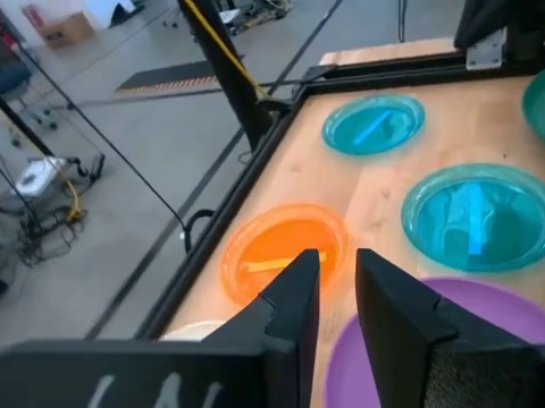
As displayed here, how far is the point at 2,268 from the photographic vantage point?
2.386 metres

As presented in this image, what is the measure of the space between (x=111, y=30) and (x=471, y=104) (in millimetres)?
6870

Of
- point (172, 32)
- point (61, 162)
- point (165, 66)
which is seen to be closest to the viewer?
point (61, 162)

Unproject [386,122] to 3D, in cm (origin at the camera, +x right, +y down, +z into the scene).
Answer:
(17.6, -12.5, 55.4)

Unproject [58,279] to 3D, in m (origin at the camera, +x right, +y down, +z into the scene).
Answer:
(-1.182, 0.420, 2.133)

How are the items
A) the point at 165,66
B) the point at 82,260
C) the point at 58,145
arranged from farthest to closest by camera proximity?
the point at 165,66, the point at 58,145, the point at 82,260

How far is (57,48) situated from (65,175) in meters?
4.505

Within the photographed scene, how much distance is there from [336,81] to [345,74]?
0.036 m

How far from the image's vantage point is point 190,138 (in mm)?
2801

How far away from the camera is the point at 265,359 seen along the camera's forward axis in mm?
35

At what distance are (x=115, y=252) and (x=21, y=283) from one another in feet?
1.980

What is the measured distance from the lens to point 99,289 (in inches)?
76.67

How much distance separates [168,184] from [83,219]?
24.01 inches

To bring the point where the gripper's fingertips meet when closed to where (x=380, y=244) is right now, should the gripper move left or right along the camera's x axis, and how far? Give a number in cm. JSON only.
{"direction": "right", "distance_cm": 10.1}

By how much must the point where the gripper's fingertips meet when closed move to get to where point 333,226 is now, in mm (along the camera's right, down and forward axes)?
(54, 6, 327)

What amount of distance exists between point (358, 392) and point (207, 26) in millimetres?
1233

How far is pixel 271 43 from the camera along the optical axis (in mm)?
3665

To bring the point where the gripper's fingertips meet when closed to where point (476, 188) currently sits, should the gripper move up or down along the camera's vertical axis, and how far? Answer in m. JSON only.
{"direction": "up", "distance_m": 0.038}

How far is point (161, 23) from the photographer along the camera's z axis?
5601 millimetres

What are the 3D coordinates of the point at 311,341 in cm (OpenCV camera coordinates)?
(0.8, 2.9, 7.6)

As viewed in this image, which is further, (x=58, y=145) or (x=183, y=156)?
(x=58, y=145)

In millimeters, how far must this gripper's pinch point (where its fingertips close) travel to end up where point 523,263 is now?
300

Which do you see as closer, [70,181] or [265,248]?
[265,248]

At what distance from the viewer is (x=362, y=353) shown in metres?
0.312

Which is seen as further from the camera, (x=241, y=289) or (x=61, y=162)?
(x=61, y=162)

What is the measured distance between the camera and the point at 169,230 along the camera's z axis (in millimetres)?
2088

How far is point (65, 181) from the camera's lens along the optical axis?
2.837 meters
